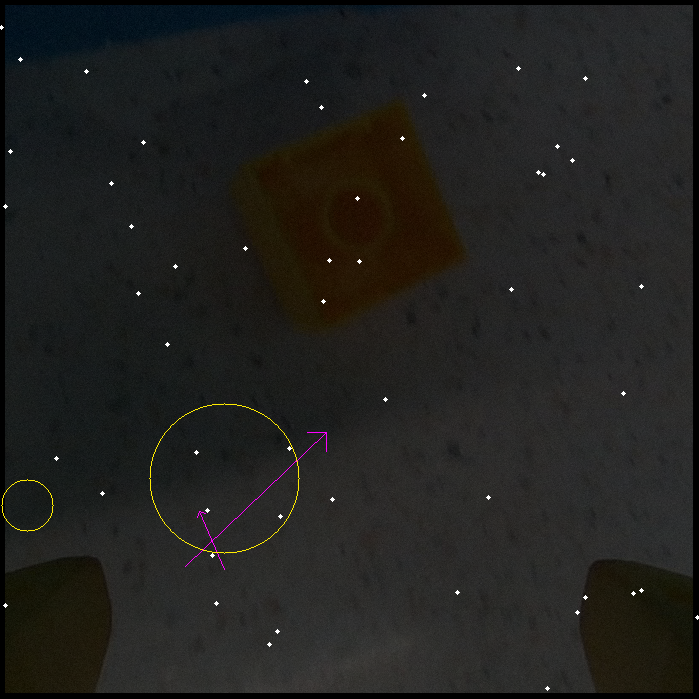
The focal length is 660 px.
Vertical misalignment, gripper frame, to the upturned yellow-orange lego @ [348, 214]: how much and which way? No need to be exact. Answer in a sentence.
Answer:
From the hand camera's perspective, the upturned yellow-orange lego @ [348, 214] is offset from the gripper centerline by 41 millimeters up.
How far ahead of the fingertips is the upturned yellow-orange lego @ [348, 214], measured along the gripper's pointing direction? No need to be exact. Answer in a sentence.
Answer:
Ignoring sideways offset, the upturned yellow-orange lego @ [348, 214] is ahead of the fingertips along the gripper's pointing direction by 50 millimeters.
